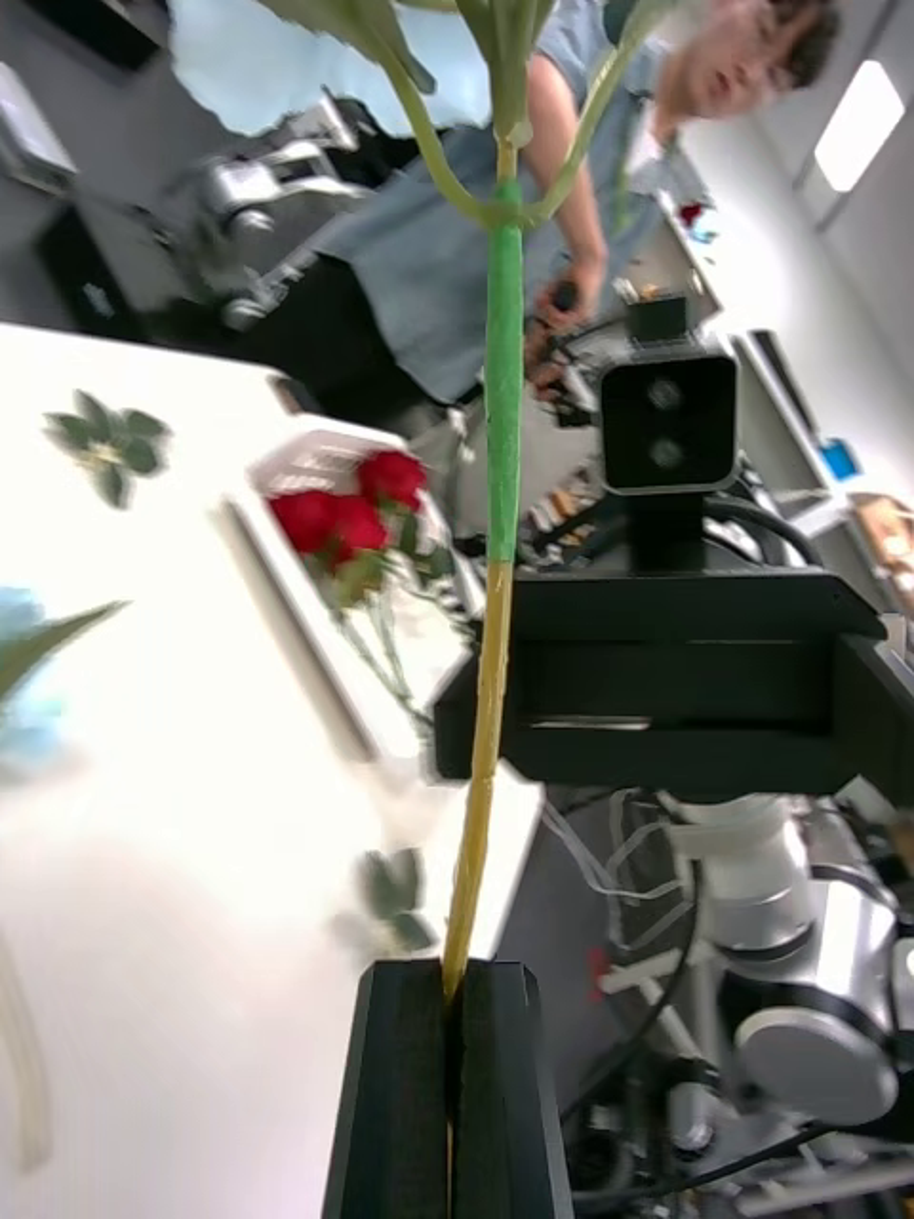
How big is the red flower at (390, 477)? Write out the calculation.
True size ≈ 8.3 cm
Endpoints: (358, 471), (425, 484)
Size in the image = √((425 − 358)² + (484 − 471)²) = 68 px
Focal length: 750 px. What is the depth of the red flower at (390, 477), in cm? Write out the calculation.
Depth = focal length × true size / size in the image = 750 × 8.3 / 68 = 91.5 cm
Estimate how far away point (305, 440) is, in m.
0.775
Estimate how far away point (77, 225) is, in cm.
202.8
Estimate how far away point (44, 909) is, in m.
0.404
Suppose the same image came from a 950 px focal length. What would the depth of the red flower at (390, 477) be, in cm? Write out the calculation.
Depth = focal length × true size / size in the image = 950 × 8.3 / 68 = 116.0 cm
